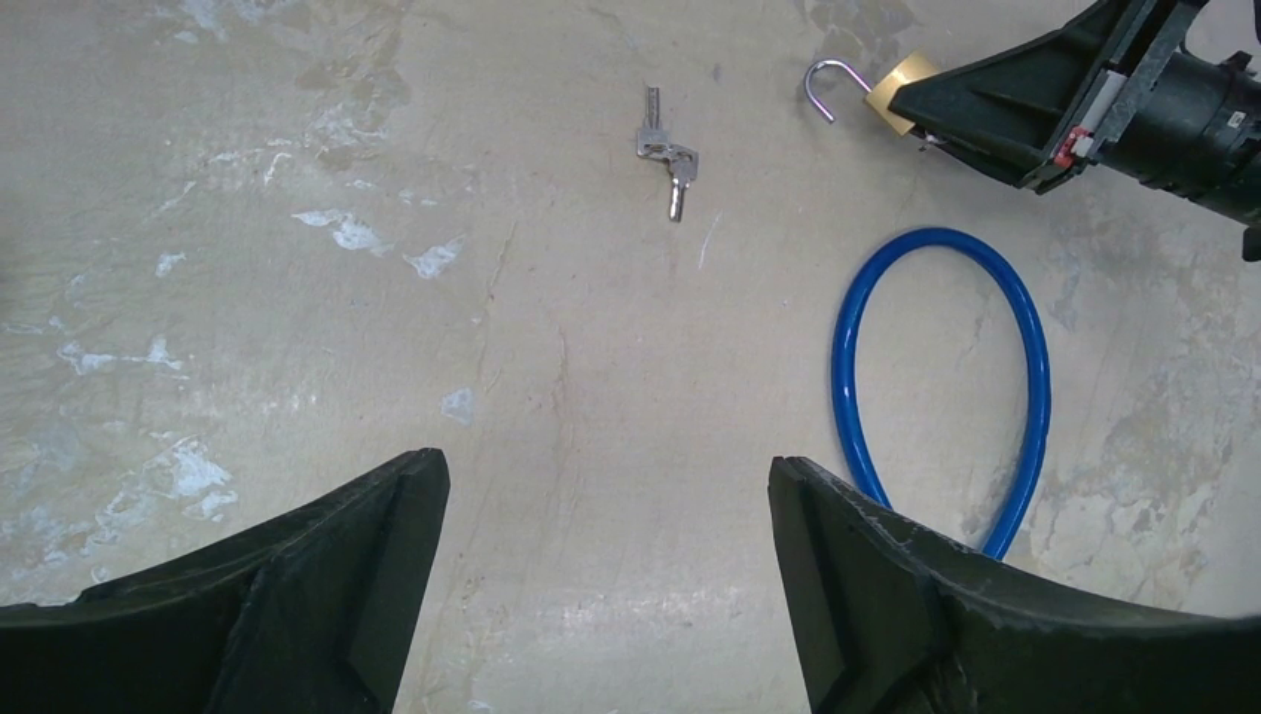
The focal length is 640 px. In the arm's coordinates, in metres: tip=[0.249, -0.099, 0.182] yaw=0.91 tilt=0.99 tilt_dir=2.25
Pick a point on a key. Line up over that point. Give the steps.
Key: at (655, 137)
Spot straight below the gripper: (503, 448)
Error right in the image ≈ 0.075 m
Error up in the image ≈ 0.166 m
Image right, in the arm's axes = (cos(yaw), sin(yaw)) = (cos(0.91), sin(0.91)) = (0.614, 0.790)
Image up, in the arm's axes = (-sin(yaw), cos(yaw)) = (-0.790, 0.614)
Move = error right × image right + error up × image up = 0.075 × (0.614, 0.790) + 0.166 × (-0.790, 0.614) = (-0.085, 0.161) m
New position = tip + move = (0.249, -0.099) + (-0.085, 0.161) = (0.164, 0.062) m
Length of the move = √((-0.085)² + 0.161²) = 0.182 m
Lined up already (within 0.02 m)? 0.182 ≥ 0.02, so no
